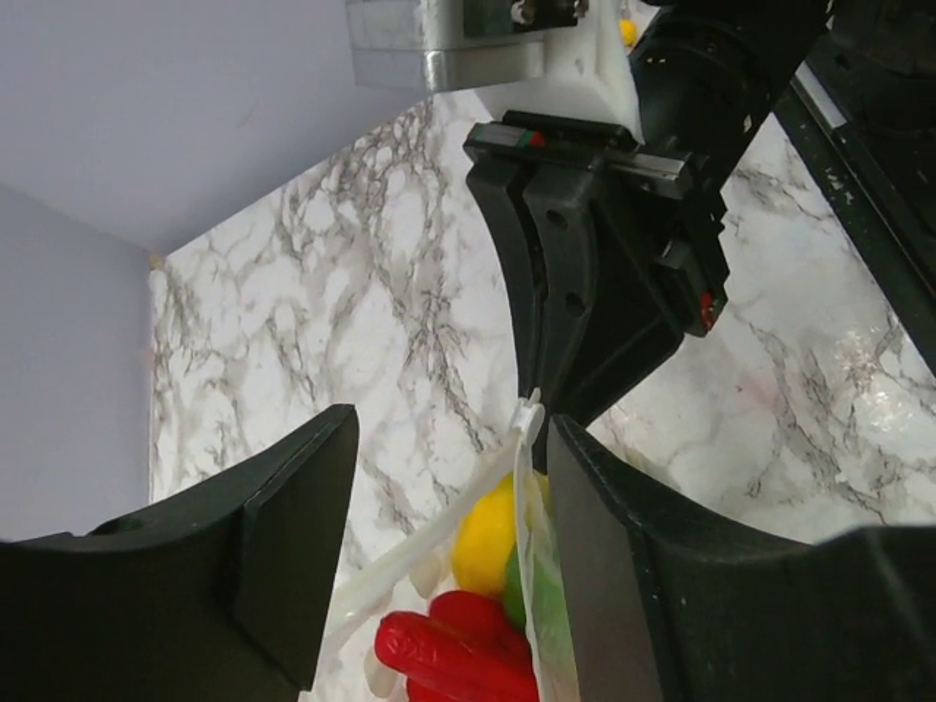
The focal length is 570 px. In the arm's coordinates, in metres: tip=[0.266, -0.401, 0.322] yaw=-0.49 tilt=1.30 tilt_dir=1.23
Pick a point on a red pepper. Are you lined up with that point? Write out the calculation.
Red pepper: at (446, 661)
Spot straight below the gripper: (664, 528)
Gap right in the picture ≈ -0.087 m
Gap up in the picture ≈ -0.073 m
Picture right, in the arm's axes = (cos(yaw), sin(yaw)) = (cos(-0.49), sin(-0.49)) = (0.882, -0.471)
Picture up, in the arm's axes = (-sin(yaw), cos(yaw)) = (0.471, 0.882)
Move = gap right × picture right + gap up × picture up = -0.087 × (0.882, -0.471) + (-0.073) × (0.471, 0.882) = (-0.111, -0.023) m
Target = tip + move = (0.266, -0.401) + (-0.111, -0.023) = (0.155, -0.424) m
Length of the move = √((-0.111)² + (-0.023)²) = 0.113 m
Lined up (within 0.02 m)? 0.113 ≥ 0.02, so no
